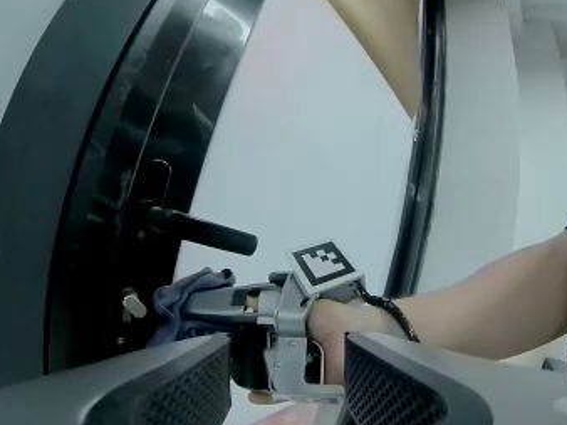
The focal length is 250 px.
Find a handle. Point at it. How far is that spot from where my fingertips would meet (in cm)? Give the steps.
Where the fingertips would meet: at (300, 334), depth ≈ 11.0 cm
Handle: at (198, 236), depth ≈ 22.9 cm
Forward = object depth - fingertip depth = 22.9 - 11.0 = 11.9 cm
Right of the fingertips ≈ -8.6 cm
Down from the fingertips ≈ -3.7 cm
Straight-line distance = √(forward² + right² + down²) = √(11.9² + (-8.6)² + (-3.7)²) = 15.1 cm
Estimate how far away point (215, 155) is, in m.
0.305
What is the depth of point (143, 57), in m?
0.188
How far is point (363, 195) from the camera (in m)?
0.569
